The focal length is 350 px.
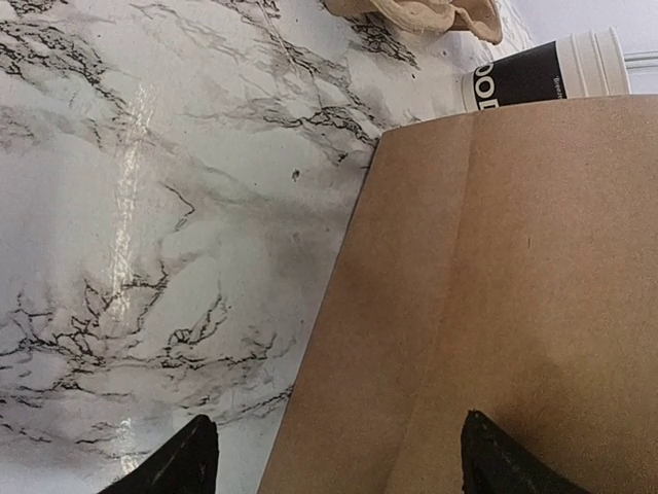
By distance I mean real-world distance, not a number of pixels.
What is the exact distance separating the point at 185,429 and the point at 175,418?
1.72 inches

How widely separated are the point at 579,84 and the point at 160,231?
277 millimetres

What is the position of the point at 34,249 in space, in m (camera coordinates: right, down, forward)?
(-0.095, -0.001, 0.081)

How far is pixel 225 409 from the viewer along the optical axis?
0.428 feet

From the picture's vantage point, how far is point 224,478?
12.8cm

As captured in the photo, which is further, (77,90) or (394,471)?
(394,471)

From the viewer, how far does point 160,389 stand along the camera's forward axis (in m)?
0.112

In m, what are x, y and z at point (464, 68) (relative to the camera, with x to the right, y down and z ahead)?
(0.120, -0.172, 0.277)

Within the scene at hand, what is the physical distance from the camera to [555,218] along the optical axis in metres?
0.102

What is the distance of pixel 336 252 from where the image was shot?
171mm

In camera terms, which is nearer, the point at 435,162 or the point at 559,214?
the point at 559,214

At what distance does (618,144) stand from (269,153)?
139 mm

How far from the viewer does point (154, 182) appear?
0.110m

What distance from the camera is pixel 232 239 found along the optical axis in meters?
0.133

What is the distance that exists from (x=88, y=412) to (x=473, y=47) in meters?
0.411

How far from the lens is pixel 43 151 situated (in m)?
0.081

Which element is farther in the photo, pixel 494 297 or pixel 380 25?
pixel 380 25
